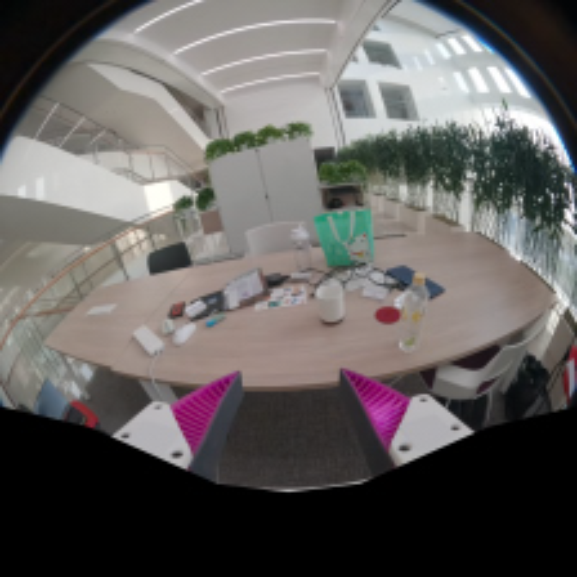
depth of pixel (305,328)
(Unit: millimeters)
around 732 mm
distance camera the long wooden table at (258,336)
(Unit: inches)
around 29.2 in
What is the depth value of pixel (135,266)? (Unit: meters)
around 3.721 m
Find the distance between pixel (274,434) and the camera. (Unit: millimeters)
around 1092 mm
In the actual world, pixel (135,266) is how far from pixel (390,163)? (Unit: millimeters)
around 5537 mm
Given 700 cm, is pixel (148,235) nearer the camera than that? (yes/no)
yes
